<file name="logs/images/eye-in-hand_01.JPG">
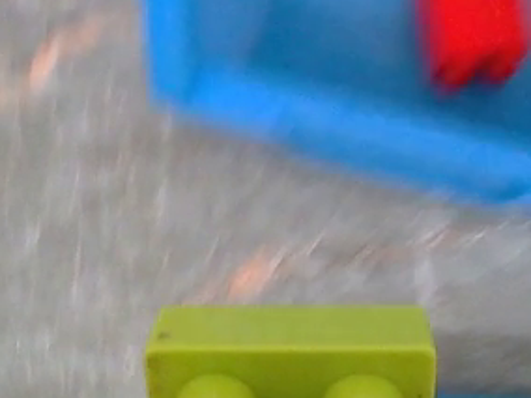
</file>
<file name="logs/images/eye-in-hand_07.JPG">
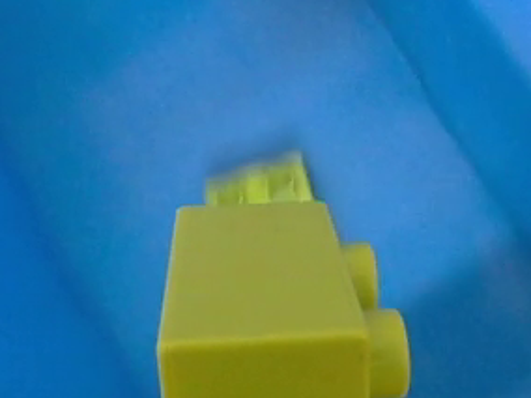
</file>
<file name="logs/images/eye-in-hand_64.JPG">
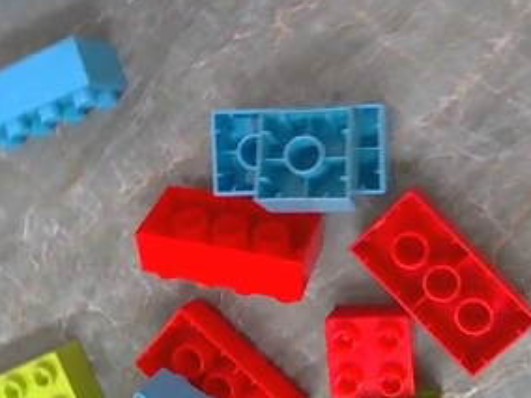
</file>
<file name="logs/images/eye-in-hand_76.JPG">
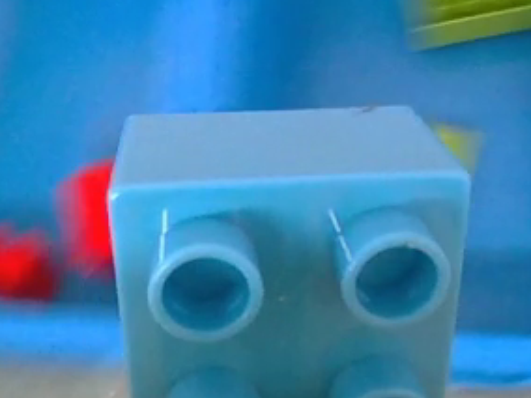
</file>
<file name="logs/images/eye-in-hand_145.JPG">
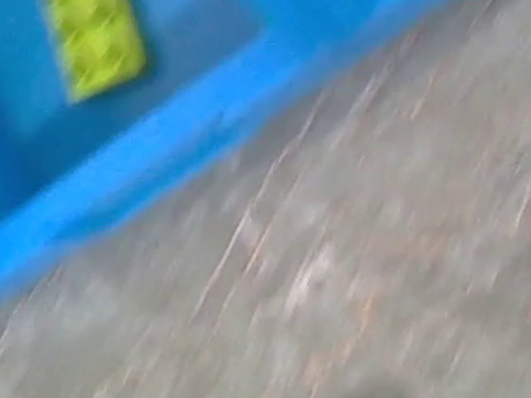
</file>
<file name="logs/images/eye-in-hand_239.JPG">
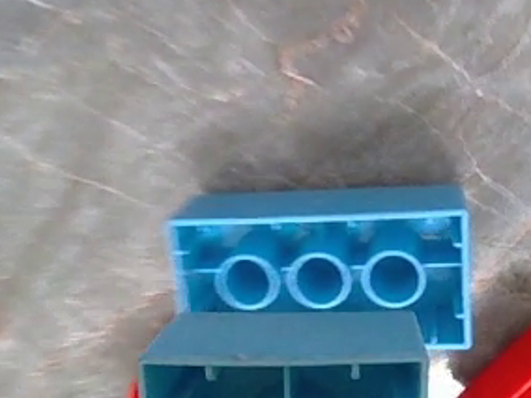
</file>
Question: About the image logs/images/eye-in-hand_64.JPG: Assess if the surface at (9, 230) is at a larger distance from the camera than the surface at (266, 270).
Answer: yes

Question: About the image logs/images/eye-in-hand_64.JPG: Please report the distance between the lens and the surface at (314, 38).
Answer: 282 millimetres

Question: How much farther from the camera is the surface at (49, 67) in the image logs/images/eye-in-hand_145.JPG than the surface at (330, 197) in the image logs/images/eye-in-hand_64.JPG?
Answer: 55 millimetres

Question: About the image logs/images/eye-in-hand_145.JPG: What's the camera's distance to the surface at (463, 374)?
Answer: 248 millimetres

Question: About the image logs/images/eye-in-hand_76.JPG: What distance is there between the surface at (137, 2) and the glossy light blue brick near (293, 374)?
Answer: 337 millimetres

